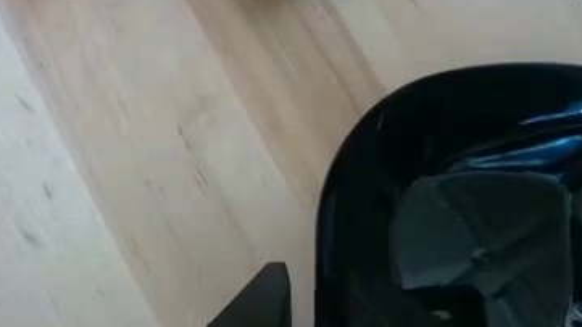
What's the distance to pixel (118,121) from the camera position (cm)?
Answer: Approx. 13.0 centimeters.
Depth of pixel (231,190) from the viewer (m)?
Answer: Approx. 0.130 meters.
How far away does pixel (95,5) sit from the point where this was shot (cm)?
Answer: Approx. 13.5 centimeters.
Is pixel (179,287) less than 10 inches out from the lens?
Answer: Yes.
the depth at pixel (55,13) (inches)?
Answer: Approx. 5.3 inches.
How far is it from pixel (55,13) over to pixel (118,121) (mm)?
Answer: Approx. 33 millimeters.
